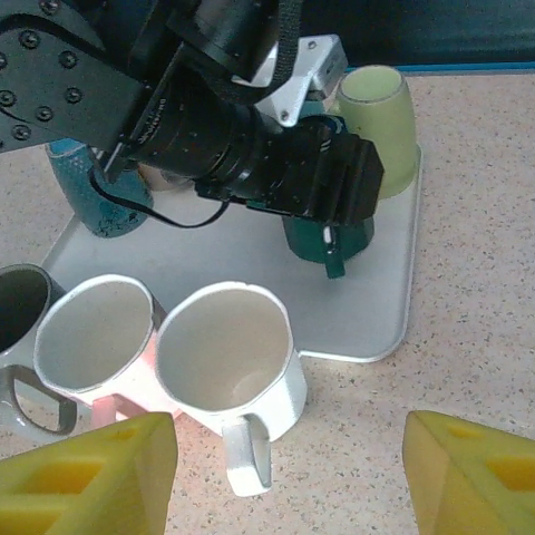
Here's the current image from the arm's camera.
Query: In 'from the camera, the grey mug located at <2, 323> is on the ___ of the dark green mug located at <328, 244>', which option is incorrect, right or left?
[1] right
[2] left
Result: [1] right
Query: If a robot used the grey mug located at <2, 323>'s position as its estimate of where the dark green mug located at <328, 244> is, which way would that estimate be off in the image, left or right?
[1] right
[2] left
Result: [2] left
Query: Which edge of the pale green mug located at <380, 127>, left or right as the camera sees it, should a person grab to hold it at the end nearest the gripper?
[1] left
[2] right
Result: [1] left
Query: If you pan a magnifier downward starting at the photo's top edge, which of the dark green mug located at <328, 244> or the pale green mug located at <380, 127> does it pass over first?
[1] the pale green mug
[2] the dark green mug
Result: [1] the pale green mug
